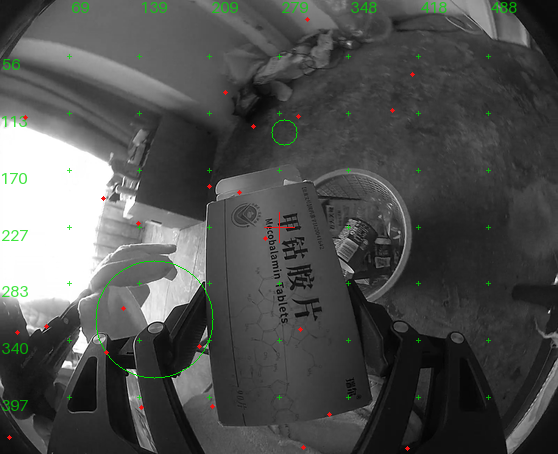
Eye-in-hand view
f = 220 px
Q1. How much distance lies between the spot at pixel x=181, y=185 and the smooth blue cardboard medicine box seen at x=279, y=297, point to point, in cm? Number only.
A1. 110.8

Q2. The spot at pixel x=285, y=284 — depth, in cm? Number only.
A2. 9.9

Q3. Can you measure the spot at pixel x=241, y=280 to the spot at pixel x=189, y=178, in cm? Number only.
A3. 112.9

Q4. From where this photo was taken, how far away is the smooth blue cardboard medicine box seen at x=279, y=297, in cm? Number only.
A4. 9.6

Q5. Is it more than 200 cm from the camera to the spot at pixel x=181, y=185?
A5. No.

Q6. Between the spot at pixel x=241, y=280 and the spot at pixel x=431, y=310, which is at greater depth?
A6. spot at pixel x=431, y=310

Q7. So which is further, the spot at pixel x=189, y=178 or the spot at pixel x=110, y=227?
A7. spot at pixel x=110, y=227

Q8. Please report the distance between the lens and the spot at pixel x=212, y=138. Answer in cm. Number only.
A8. 123.3

